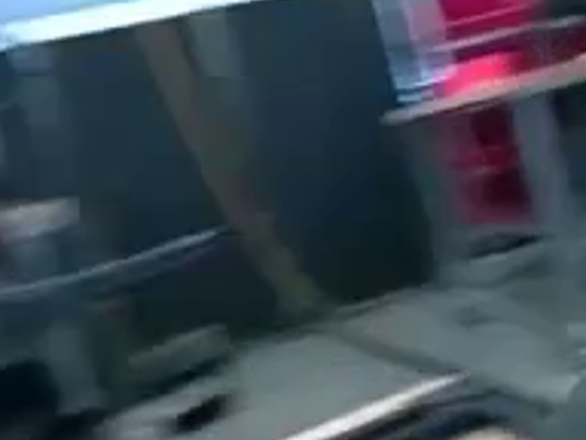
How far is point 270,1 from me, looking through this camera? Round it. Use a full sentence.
Point 270,1 has a depth from the camera of 15 ft.
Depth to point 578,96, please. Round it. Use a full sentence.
The distance between the camera and point 578,96 comes out to 13 ft.
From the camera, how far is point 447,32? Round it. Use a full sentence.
Point 447,32 lies at roughly 14 ft from the camera.
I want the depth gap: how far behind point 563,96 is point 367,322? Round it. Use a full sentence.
Depth-wise, point 367,322 exceeds point 563,96 by 3 ft.
